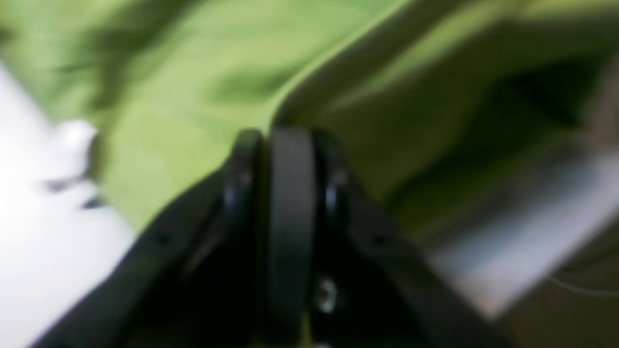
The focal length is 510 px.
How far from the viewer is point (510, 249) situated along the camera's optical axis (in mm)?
193

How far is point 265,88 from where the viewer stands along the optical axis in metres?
0.17

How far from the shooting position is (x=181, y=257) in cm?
8.0

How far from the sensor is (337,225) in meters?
0.09

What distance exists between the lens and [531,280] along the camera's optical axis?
0.19 m

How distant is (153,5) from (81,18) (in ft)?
0.08

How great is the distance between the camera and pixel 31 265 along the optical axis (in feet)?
0.57

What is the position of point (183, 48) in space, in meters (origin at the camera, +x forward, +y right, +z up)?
(0.177, -0.045, 0.044)

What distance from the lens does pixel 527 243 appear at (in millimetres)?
194

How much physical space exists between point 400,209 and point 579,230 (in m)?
0.08

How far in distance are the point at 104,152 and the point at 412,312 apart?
0.461 feet

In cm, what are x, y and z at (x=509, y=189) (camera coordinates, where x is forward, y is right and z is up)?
(19.9, 7.6, -0.6)

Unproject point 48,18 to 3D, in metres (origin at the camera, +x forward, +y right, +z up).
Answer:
(0.168, -0.089, 0.053)

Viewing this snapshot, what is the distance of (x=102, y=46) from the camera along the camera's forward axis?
17.1cm

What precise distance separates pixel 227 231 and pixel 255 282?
1.4 centimetres

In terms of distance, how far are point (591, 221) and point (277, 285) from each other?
153mm

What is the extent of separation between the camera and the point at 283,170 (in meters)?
0.10

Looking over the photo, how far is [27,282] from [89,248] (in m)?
0.02
